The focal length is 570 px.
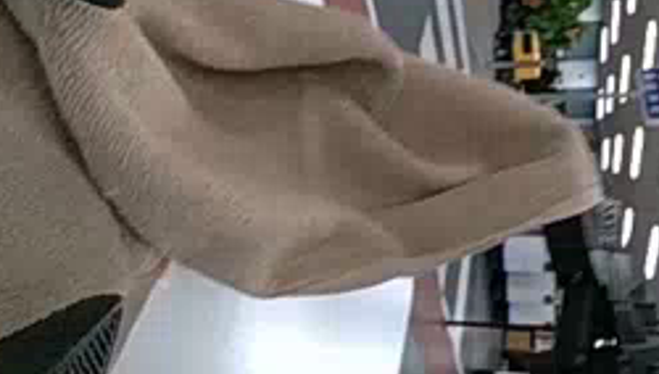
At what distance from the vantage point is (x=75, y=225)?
0.286 m

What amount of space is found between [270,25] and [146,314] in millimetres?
180

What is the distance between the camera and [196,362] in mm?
381

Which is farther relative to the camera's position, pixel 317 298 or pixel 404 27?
pixel 404 27

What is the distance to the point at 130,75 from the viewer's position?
0.283 meters

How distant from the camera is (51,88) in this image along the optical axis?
0.264 meters

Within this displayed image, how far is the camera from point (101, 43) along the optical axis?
10.45 inches

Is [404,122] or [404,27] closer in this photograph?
[404,122]

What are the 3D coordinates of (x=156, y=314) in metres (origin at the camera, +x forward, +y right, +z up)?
(0.345, -0.101, -0.075)

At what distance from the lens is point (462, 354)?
6.862 meters

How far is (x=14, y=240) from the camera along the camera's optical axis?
254mm

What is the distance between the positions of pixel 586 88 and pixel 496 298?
3589mm

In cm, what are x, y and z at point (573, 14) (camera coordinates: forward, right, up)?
(835.4, 370.5, 262.1)

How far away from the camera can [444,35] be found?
545.1 cm

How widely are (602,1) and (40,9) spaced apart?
30.789 feet

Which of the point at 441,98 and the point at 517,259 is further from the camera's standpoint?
the point at 517,259

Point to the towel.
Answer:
(241, 125)

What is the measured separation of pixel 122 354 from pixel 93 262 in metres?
0.056
